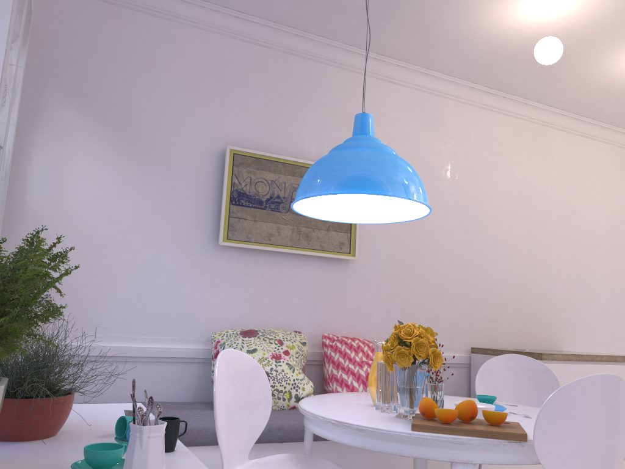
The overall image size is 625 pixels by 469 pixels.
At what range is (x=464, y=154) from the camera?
4.32 m

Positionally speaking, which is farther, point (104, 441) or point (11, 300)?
point (104, 441)

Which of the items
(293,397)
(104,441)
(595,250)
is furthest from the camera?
(595,250)

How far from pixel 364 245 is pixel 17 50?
235 cm

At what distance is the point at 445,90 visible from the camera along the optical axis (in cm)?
430

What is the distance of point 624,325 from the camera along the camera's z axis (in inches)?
193

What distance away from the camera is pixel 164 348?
10.2 ft

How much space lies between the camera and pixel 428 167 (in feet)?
13.6

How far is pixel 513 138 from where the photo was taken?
4.59m

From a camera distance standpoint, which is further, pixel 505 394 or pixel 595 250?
pixel 595 250

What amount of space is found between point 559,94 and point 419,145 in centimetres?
137

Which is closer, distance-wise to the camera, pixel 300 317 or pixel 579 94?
pixel 300 317

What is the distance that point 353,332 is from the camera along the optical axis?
368 centimetres

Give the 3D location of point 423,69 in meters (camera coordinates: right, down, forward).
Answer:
(0.85, -1.27, 4.15)

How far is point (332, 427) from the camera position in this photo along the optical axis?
6.19ft

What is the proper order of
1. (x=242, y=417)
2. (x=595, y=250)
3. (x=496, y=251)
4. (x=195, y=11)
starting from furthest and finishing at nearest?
(x=595, y=250), (x=496, y=251), (x=195, y=11), (x=242, y=417)

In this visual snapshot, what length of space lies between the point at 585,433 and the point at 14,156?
293cm

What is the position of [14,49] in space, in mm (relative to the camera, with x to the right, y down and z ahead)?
(-1283, -796, 2333)

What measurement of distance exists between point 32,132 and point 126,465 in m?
2.52

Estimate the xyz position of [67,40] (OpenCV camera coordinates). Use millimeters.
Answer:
(-1407, -1113, 3107)

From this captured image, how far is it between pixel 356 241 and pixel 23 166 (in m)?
2.06

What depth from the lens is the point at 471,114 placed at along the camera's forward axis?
441 cm

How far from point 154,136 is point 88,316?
111 centimetres
